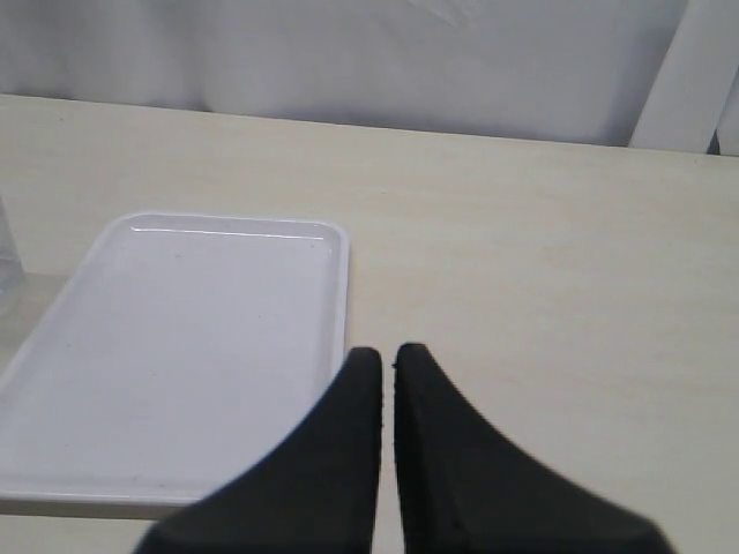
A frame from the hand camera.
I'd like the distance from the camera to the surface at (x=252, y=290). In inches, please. 17.3
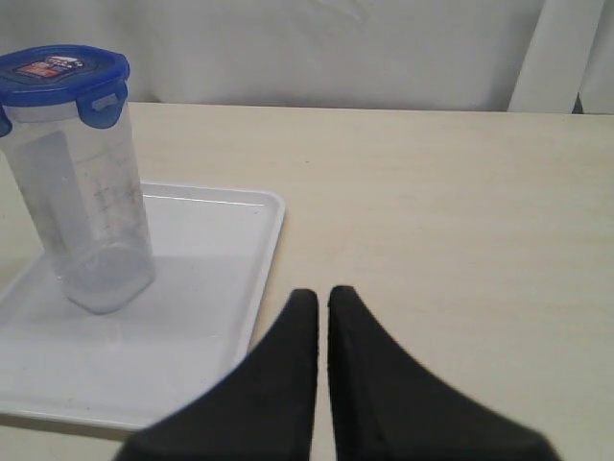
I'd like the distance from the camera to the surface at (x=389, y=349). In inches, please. 3.3
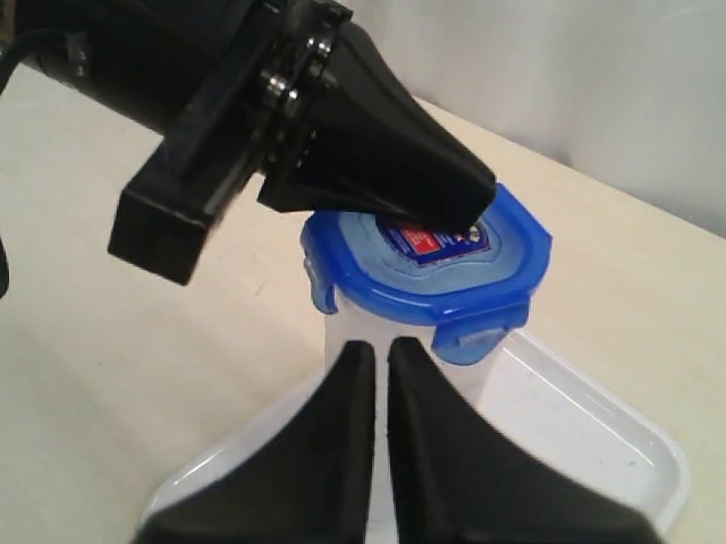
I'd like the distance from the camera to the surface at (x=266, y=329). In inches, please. 15.3
